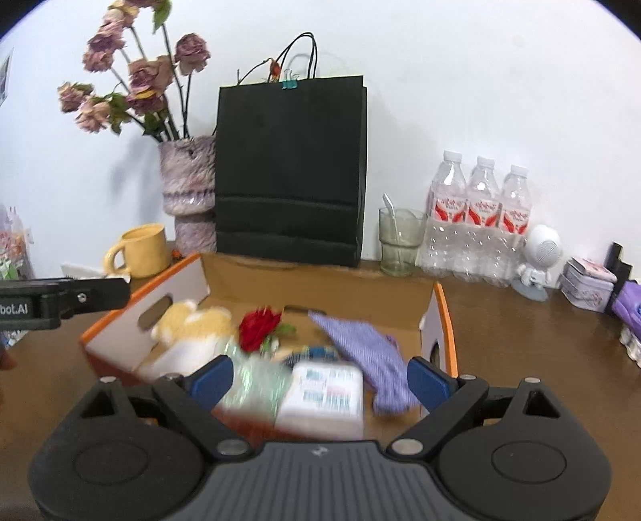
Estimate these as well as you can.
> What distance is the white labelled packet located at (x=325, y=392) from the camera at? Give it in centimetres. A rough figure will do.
22 cm
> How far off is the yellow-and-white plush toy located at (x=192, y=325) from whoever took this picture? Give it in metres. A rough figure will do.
0.28 m
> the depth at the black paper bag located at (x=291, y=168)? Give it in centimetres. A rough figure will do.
44 cm
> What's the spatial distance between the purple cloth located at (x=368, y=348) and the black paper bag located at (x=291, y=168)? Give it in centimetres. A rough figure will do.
30 cm
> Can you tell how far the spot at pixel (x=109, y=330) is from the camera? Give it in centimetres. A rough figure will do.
25 cm
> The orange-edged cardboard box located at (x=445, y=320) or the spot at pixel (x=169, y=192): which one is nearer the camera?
the orange-edged cardboard box located at (x=445, y=320)
